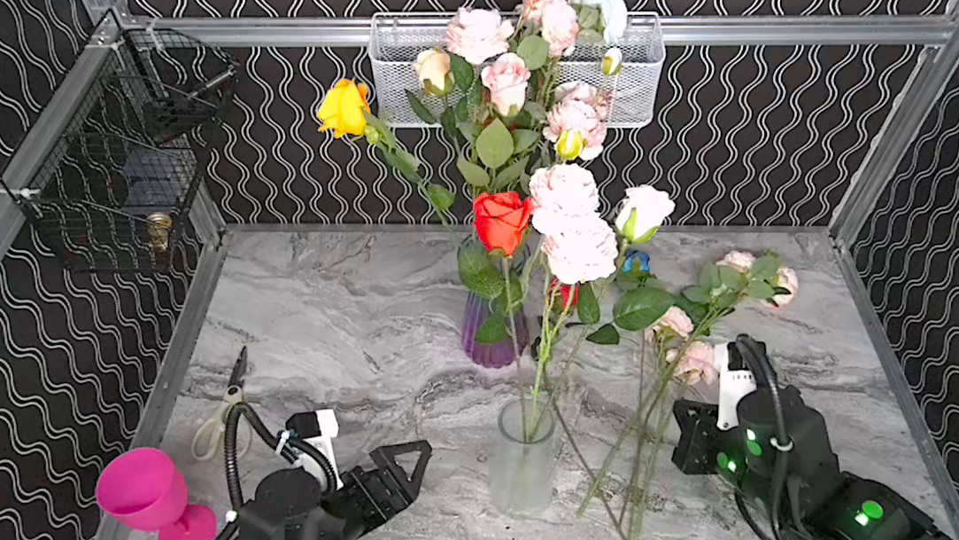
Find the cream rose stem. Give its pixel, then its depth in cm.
(433, 67), 81.0 cm
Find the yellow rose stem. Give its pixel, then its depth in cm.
(343, 104), 77.7 cm
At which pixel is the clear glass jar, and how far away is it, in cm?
(524, 449), 81.5 cm
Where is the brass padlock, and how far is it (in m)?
(158, 222), 0.829 m
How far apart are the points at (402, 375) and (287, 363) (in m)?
0.19
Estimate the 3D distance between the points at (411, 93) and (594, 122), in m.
0.24
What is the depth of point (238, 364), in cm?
103.3
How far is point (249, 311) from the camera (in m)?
1.11
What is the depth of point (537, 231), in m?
0.64
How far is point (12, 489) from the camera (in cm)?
75.4
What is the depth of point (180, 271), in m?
1.16
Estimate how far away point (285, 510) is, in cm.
57.2
